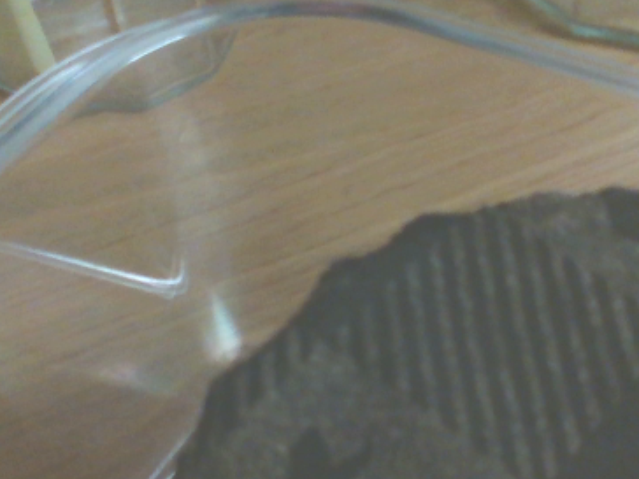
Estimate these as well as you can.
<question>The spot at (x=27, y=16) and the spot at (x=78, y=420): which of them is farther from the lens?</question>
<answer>the spot at (x=27, y=16)</answer>
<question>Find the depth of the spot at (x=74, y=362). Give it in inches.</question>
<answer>8.8 inches</answer>
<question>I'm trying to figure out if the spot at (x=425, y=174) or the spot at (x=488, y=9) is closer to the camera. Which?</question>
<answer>the spot at (x=425, y=174)</answer>
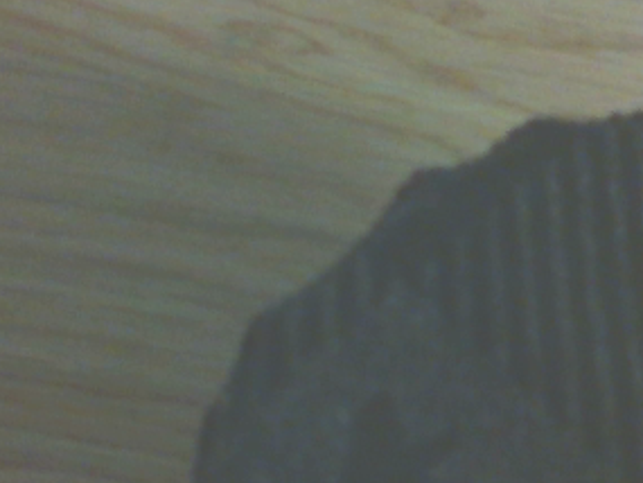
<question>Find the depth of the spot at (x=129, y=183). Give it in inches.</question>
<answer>8.1 inches</answer>
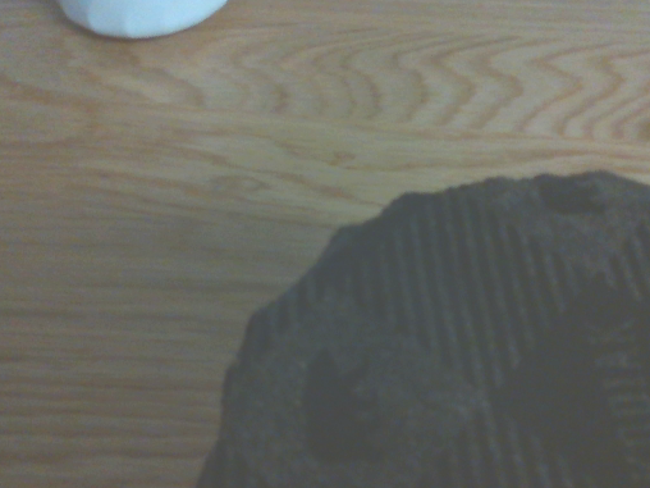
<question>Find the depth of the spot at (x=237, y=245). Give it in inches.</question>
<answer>8.5 inches</answer>
